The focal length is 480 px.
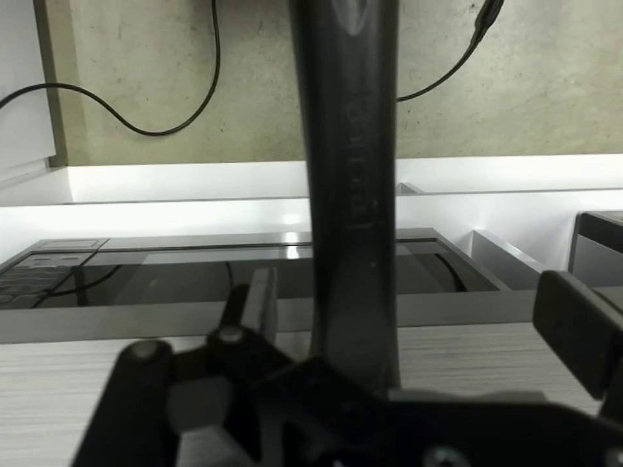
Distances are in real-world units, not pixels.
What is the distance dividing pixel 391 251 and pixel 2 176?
87.5 cm

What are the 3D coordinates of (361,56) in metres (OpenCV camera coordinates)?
(0.012, -0.041, 0.111)

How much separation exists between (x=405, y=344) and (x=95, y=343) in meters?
0.147

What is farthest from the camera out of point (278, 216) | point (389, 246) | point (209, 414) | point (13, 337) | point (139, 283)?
point (278, 216)

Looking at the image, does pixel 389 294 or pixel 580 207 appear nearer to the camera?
pixel 389 294

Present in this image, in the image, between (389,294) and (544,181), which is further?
(544,181)

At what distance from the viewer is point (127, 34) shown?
3.373 ft

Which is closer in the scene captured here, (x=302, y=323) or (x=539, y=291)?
(x=539, y=291)

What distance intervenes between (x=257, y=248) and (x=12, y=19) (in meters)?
0.676

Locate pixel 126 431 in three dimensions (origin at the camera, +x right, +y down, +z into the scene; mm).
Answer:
(-33, 35, 85)

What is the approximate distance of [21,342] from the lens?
8.69 inches

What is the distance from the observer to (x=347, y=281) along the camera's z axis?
136mm

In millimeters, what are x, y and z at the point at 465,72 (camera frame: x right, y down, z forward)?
(351, -366, 1083)

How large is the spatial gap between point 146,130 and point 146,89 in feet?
0.290

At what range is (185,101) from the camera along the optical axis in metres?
1.070

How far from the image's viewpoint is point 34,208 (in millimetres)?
625

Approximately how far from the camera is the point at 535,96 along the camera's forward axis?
110.5cm

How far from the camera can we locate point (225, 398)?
114 millimetres

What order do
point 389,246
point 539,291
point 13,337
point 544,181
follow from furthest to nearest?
1. point 544,181
2. point 13,337
3. point 539,291
4. point 389,246

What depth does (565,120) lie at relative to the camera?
3.688 feet

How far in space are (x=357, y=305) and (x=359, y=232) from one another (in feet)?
0.079

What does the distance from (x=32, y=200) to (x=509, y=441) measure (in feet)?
3.083

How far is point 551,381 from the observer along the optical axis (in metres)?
0.244
